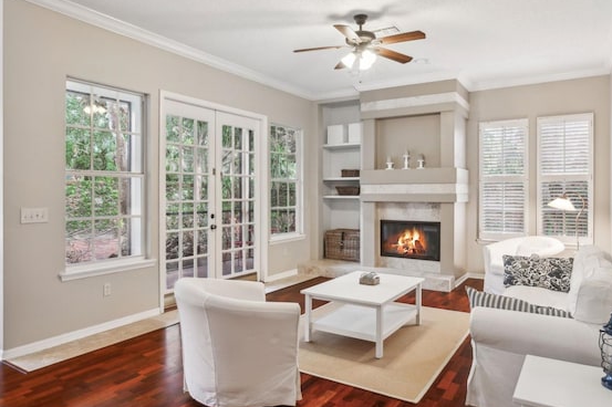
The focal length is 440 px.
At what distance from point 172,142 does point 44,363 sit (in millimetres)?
2412

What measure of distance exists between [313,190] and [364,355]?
388 cm

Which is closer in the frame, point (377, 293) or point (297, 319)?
point (297, 319)

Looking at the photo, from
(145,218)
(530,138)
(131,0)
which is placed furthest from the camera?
(530,138)

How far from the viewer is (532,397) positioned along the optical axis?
5.61 ft

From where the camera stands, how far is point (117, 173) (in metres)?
4.18

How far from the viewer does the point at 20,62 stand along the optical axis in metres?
3.38

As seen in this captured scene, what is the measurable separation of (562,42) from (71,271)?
17.6ft

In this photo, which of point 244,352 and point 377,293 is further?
point 377,293

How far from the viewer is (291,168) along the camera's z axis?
6756 millimetres

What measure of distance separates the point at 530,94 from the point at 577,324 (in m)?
4.61

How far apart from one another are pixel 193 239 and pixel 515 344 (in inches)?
141

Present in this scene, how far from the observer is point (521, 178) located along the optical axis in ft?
19.9

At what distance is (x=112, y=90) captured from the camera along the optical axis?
4130 millimetres

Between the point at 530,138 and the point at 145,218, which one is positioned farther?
the point at 530,138

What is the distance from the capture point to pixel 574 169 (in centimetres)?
576

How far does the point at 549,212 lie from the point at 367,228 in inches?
96.0

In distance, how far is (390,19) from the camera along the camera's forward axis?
3.99 meters

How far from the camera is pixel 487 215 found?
6.33m

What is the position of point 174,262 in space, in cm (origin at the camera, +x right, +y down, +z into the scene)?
(-145, 65, 478)

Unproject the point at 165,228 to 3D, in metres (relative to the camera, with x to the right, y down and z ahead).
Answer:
(-1.48, 0.26, 4.58)

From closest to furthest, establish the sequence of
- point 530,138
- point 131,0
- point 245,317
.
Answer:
point 245,317 → point 131,0 → point 530,138

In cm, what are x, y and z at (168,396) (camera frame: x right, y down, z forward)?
(-88, 123, 280)
